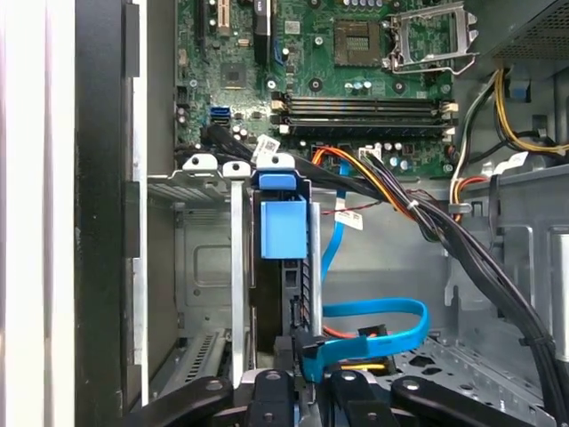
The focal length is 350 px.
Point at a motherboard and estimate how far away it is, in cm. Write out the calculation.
Position in the image: (293, 71)
Edge pixels: (176, 88), (452, 88)
Size in pixels = 452 - 176 = 276 px
True size: about 24.1 cm
Distance = focal length * true size / size in pixels = 350 * 24.1 / 276 = 30.6 cm
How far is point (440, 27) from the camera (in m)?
0.32
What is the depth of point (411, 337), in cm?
16.1
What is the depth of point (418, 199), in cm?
26.1
